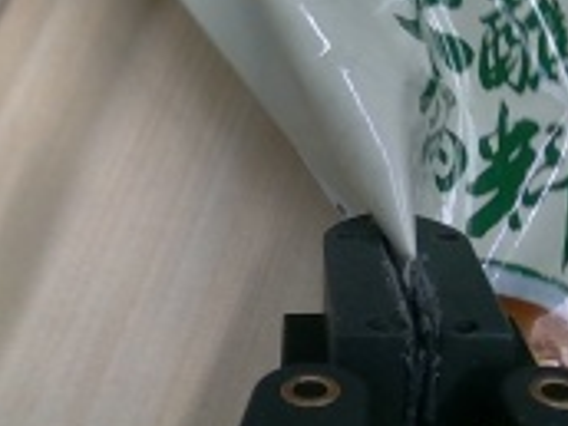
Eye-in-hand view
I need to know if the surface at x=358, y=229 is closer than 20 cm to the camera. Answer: yes
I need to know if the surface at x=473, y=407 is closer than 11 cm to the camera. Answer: yes
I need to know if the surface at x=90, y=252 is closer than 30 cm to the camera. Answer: yes
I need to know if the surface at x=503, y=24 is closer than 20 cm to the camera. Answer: yes
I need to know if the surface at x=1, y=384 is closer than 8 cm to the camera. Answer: no
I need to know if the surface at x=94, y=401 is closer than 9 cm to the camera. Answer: no
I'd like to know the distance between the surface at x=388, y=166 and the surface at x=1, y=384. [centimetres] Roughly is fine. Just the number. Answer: 8
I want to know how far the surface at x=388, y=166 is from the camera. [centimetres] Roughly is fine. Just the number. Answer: 9
